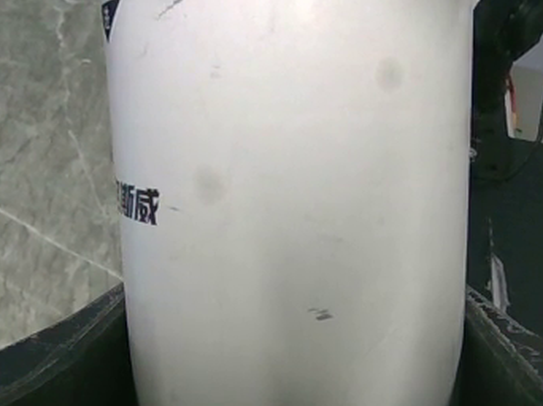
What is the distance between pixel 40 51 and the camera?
0.564 m

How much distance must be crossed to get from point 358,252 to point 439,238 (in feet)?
0.050

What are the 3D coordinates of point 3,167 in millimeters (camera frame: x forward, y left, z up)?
(484, 198, 26)

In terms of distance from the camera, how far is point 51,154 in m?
0.490

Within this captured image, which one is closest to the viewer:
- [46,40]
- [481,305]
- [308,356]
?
[308,356]

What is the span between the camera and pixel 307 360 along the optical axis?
0.293ft

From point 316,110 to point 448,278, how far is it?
1.42 inches

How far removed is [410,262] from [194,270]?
0.032m

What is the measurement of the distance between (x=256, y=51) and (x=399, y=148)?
0.024m

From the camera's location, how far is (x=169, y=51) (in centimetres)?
8.8

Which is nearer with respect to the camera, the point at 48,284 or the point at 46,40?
the point at 48,284

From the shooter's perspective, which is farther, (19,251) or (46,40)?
(46,40)

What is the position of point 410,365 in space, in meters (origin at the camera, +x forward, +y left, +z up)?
(0.094, -0.021, -0.025)

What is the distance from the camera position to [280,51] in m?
0.082

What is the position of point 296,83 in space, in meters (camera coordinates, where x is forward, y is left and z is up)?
(0.083, -0.003, 0.016)

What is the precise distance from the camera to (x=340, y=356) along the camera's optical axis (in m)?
0.090

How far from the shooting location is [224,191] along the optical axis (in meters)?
0.087

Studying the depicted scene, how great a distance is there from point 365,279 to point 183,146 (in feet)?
0.105

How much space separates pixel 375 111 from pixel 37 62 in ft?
1.730

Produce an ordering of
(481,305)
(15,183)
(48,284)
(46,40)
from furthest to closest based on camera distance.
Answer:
(46,40) > (15,183) > (48,284) > (481,305)

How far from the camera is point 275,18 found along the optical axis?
81 millimetres

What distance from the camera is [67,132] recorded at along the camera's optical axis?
50.4cm
